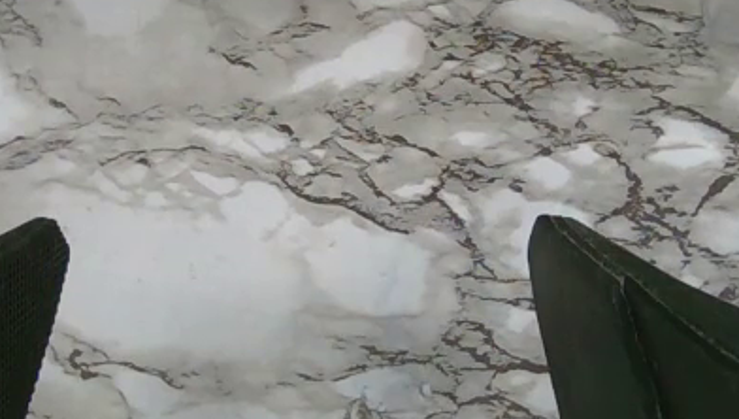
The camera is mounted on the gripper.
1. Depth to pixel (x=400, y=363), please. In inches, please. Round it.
Maybe 8 inches.
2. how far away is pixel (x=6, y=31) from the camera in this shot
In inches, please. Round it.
Roughly 10 inches.
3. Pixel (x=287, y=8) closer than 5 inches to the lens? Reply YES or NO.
NO
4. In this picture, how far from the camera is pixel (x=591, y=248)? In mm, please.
Around 126 millimetres.
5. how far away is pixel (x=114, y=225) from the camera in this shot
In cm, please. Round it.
Maybe 22 centimetres.
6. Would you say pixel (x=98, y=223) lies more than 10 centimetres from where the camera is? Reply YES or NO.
YES
